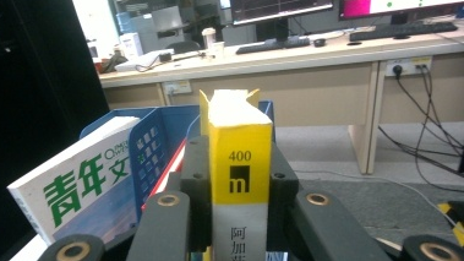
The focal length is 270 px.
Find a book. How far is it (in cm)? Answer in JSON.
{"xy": [238, 129], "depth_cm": 7.0}
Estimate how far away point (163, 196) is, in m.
0.072
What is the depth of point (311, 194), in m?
0.073
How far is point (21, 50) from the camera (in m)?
1.333
